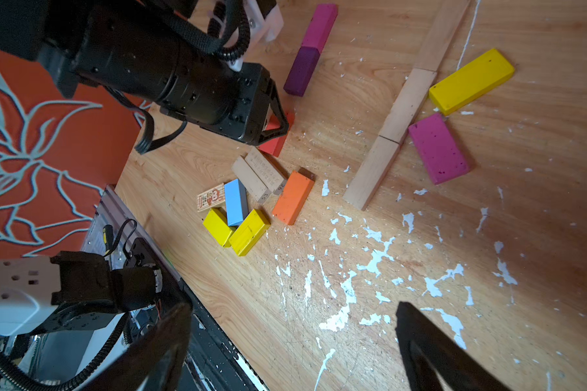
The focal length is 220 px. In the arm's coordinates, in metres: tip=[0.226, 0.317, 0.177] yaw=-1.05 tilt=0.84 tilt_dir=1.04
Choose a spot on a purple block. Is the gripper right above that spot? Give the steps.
Purple block: at (441, 155)
Where the gripper would land: (369, 277)
Offset right in the picture ~ 0.077 m
Offset up in the picture ~ 0.108 m
Picture right, in the arm's axes = (cos(yaw), sin(yaw)) = (cos(-1.05), sin(-1.05)) = (0.498, -0.867)
Picture up, in the arm's axes = (-sin(yaw), cos(yaw)) = (0.867, 0.498)
Move = offset right * picture right + offset up * picture up = 0.077 * (0.498, -0.867) + 0.108 * (0.867, 0.498) = (0.132, -0.013) m
New position = tip + move = (0.226, 0.317) + (0.132, -0.013) = (0.358, 0.304) m
Distance to move = sqrt(0.132**2 + (-0.013)**2) = 0.133 m
Lined up (within 0.02 m)? 0.133 >= 0.02, so no
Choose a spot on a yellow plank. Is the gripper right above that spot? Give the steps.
Yellow plank: at (214, 222)
Where the gripper would land: (369, 277)
Offset right in the picture ~ -0.216 m
Offset up in the picture ~ 0.063 m
Picture right, in the arm's axes = (cos(yaw), sin(yaw)) = (cos(-1.05), sin(-1.05)) = (0.498, -0.867)
Picture up, in the arm's axes = (-sin(yaw), cos(yaw)) = (0.867, 0.498)
Move = offset right * picture right + offset up * picture up = -0.216 * (0.498, -0.867) + 0.063 * (0.867, 0.498) = (-0.053, 0.219) m
New position = tip + move = (0.226, 0.317) + (-0.053, 0.219) = (0.173, 0.536) m
Distance to move = sqrt((-0.053)**2 + 0.219**2) = 0.225 m
Lined up (within 0.02 m)? 0.225 >= 0.02, so no
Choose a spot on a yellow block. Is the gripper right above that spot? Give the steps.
Yellow block: at (488, 71)
Where the gripper would land: (369, 277)
Offset right in the picture ~ 0.123 m
Offset up in the picture ~ 0.177 m
Picture right, in the arm's axes = (cos(yaw), sin(yaw)) = (cos(-1.05), sin(-1.05)) = (0.498, -0.867)
Picture up, in the arm's axes = (-sin(yaw), cos(yaw)) = (0.867, 0.498)
Move = offset right * picture right + offset up * picture up = 0.123 * (0.498, -0.867) + 0.177 * (0.867, 0.498) = (0.215, -0.018) m
New position = tip + move = (0.226, 0.317) + (0.215, -0.018) = (0.441, 0.299) m
Distance to move = sqrt(0.215**2 + (-0.018)**2) = 0.216 m
Lined up (within 0.02 m)? 0.216 >= 0.02, so no
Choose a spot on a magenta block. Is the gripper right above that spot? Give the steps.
Magenta block: at (319, 29)
Where the gripper would land: (369, 277)
Offset right in the picture ~ -0.041 m
Offset up in the picture ~ 0.305 m
Picture right, in the arm's axes = (cos(yaw), sin(yaw)) = (cos(-1.05), sin(-1.05)) = (0.498, -0.867)
Picture up, in the arm's axes = (-sin(yaw), cos(yaw)) = (0.867, 0.498)
Move = offset right * picture right + offset up * picture up = -0.041 * (0.498, -0.867) + 0.305 * (0.867, 0.498) = (0.244, 0.187) m
New position = tip + move = (0.226, 0.317) + (0.244, 0.187) = (0.470, 0.504) m
Distance to move = sqrt(0.244**2 + 0.187**2) = 0.307 m
Lined up (within 0.02 m)? 0.307 >= 0.02, so no
